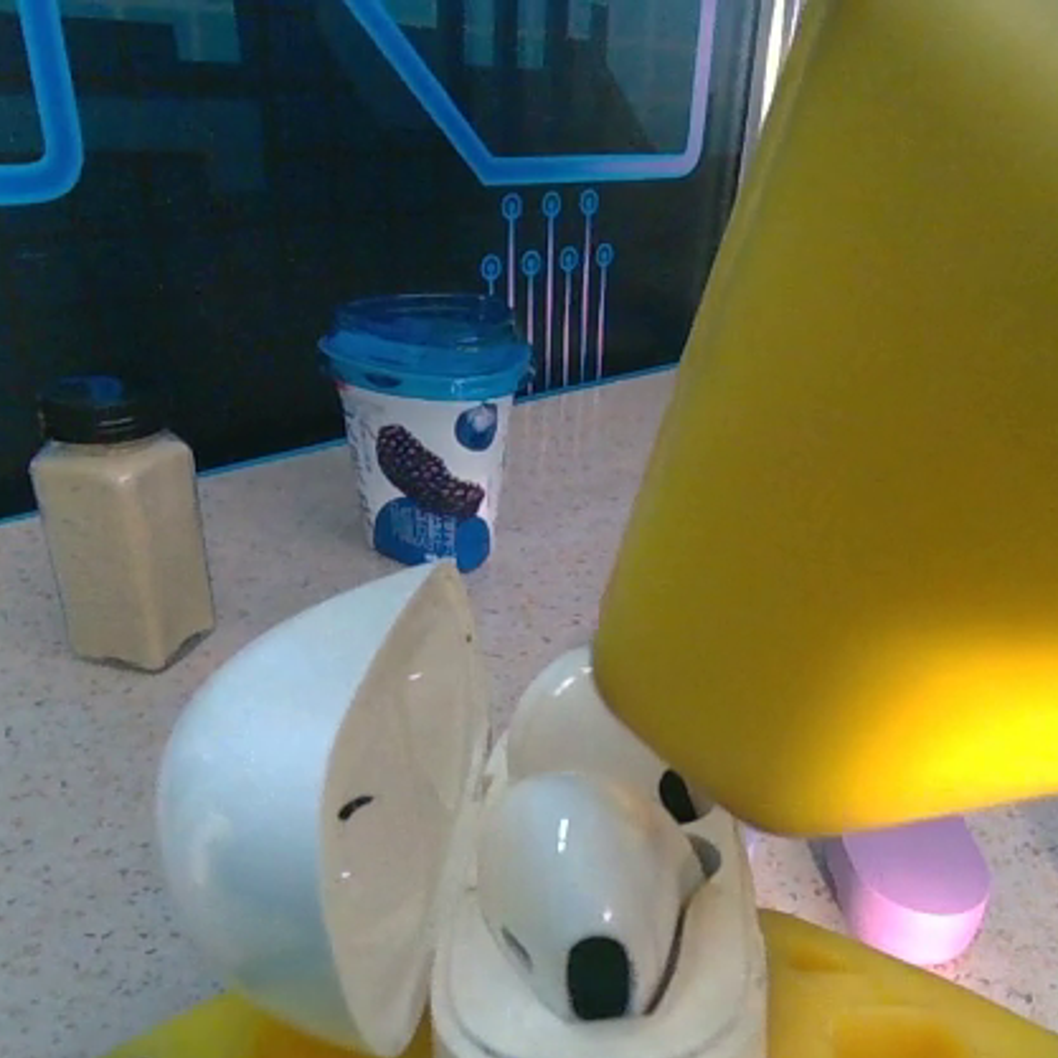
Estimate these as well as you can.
Suppose this picture is shown in an ordinary, unmirrored preview. Does the beige bottle at pixel column 117, row 488 appear on the right or left side of the blue-lidded cup at pixel column 427, row 369? Format: JSON

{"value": "left"}

If the photo were rotated 180 degrees, would the blue-lidded cup at pixel column 427, row 369 be to the left or right of the beige bottle at pixel column 117, row 488? Format: JSON

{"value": "left"}

